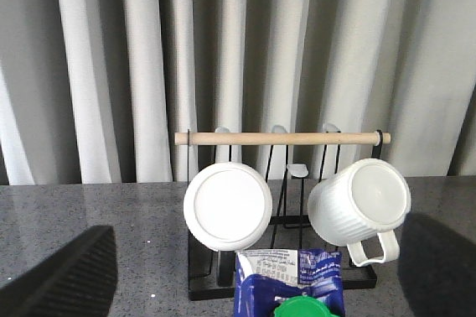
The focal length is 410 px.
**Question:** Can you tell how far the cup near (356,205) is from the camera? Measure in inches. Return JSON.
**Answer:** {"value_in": 16.0}

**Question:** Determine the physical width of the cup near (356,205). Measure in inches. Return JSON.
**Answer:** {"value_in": 4.3}

